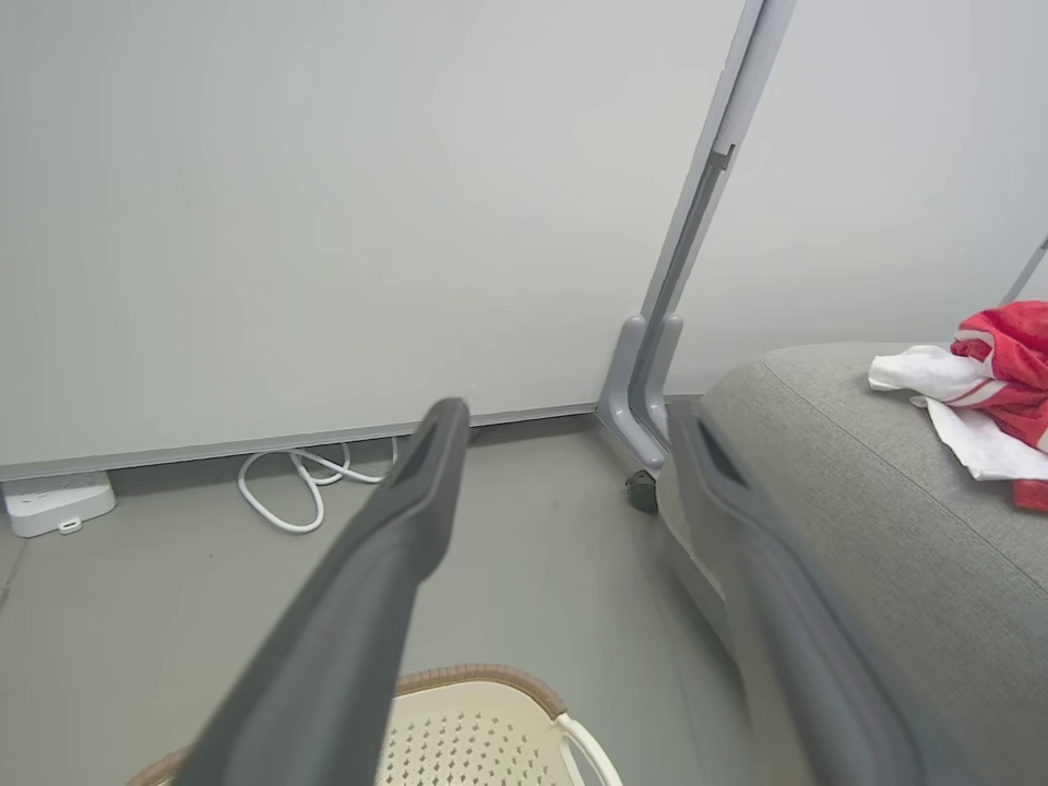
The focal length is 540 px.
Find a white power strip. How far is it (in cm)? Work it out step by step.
Position in the image: (54, 503)
Endpoints: (56, 476), (62, 532)
Span in the image = sqrt((62 - 56)^2 + (532 - 476)^2) = 56 px
Real span ≈ 6.2 cm
Depth = focal length * real span / span in the image = 540 * 6.2 / 56 = 59.8 cm
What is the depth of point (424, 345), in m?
0.67
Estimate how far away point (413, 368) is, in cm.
68.1
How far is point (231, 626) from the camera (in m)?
0.52
